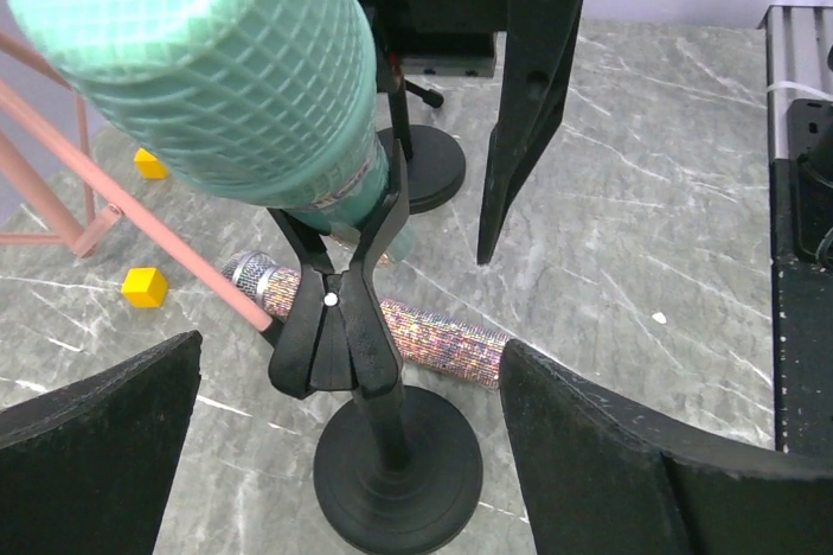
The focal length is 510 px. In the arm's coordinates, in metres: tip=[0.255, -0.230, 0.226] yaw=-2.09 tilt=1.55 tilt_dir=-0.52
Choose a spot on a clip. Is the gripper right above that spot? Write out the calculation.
Clip: pixel (337, 321)
Going straight down, the gripper lands at: (349, 350)
Error right in the image ≈ -0.003 m
Error up in the image ≈ 0.007 m
Image right, in the arm's axes = (cos(yaw), sin(yaw)) = (cos(-2.09), sin(-2.09)) = (-0.496, -0.868)
Image up, in the arm's axes = (-sin(yaw), cos(yaw)) = (0.868, -0.496)
Move = error right × image right + error up × image up = -0.003 × (-0.496, -0.868) + 0.007 × (0.868, -0.496) = (0.008, -0.001) m
Goal = tip + move = (0.255, -0.230) + (0.008, -0.001) = (0.263, -0.231) m
Length of the move = √(0.008² + (-0.001)²) = 0.008 m
Lined up (within 0.02 m)? 0.008 < 0.02, so yes
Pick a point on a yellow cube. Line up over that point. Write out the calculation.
Yellow cube: pixel (143, 288)
Going straight down, the gripper lands at: (349, 350)
Error right in the image ≈ -0.215 m
Error up in the image ≈ 0.182 m
Image right, in the arm's axes = (cos(yaw), sin(yaw)) = (cos(-2.09), sin(-2.09)) = (-0.496, -0.868)
Image up, in the arm's axes = (-sin(yaw), cos(yaw)) = (0.868, -0.496)
Move = error right × image right + error up × image up = -0.215 × (-0.496, -0.868) + 0.182 × (0.868, -0.496) = (0.265, 0.096) m
Goal = tip + move = (0.255, -0.230) + (0.265, 0.096) = (0.520, -0.134) m
Length of the move = √(0.265² + 0.096²) = 0.282 m
Lined up before moving (within 0.02 m)? 0.282 ≥ 0.02, so no
